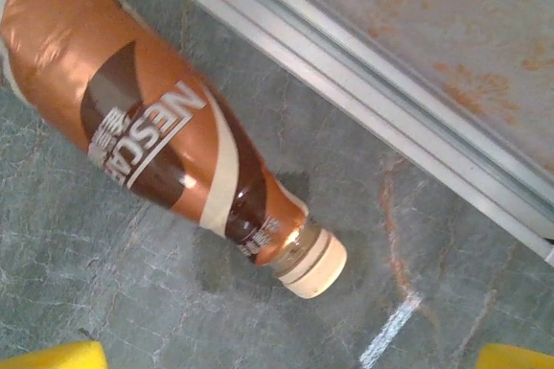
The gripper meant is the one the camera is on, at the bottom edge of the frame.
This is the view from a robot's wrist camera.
(1) How far must I translate sideways so my jaws align with the bottle (cm)? Number only. Count left as positive.
Solution: +7.0
(2) how far do I still have to push forward to be even with the bottle
Answer in cm. Number only.
Solution: 6.3
(3) Up or down in the image to point at the bottle?
Solution: up
